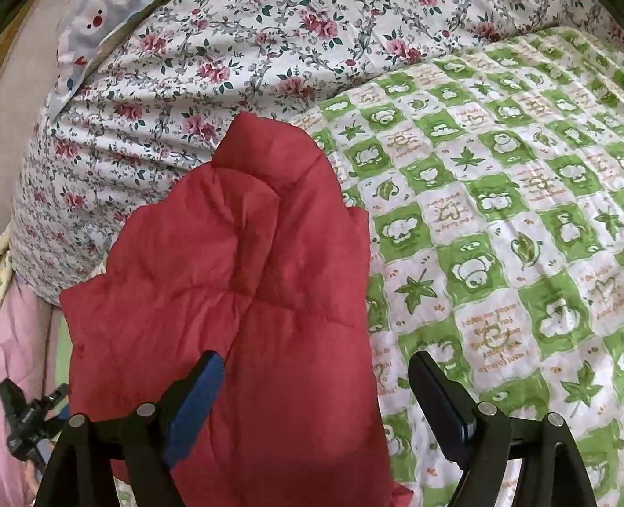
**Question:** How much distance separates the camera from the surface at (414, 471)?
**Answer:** Somewhere near 0.105 m.

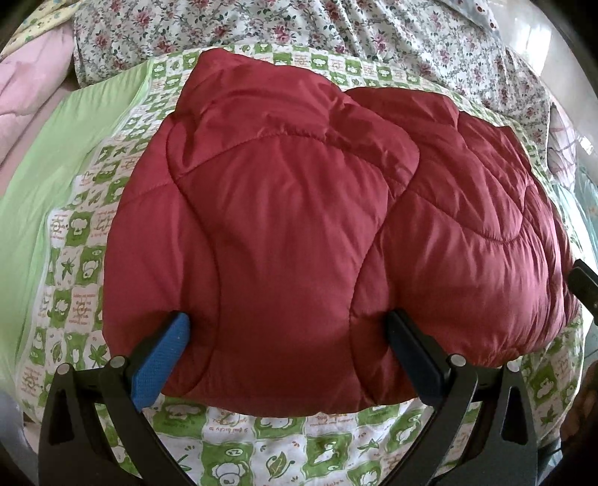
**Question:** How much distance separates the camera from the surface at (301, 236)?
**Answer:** Somewhere near 0.107 m.

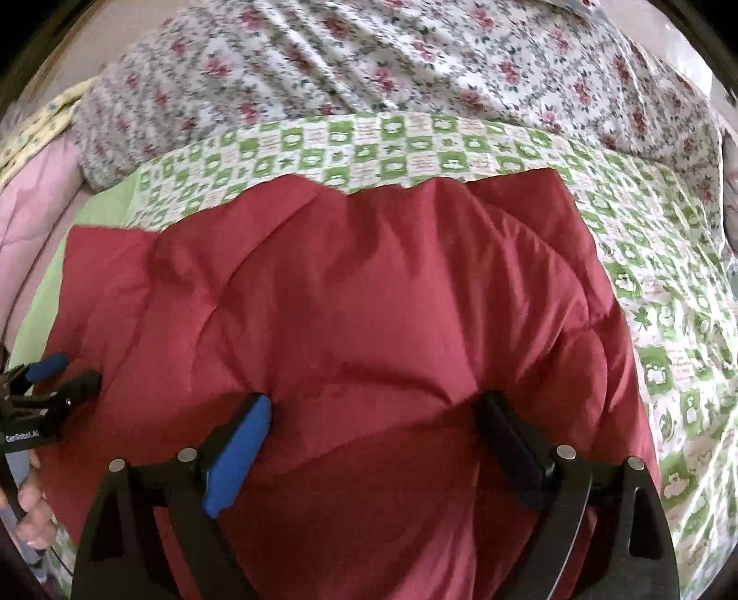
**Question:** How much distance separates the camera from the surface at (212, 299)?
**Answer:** Somewhere near 0.123 m.

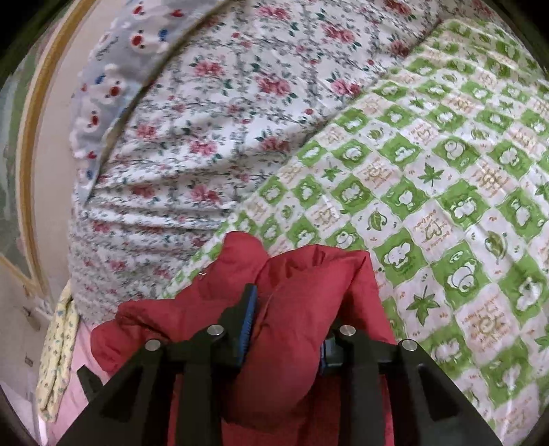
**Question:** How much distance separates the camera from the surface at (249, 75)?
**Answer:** Somewhere near 0.253 m.

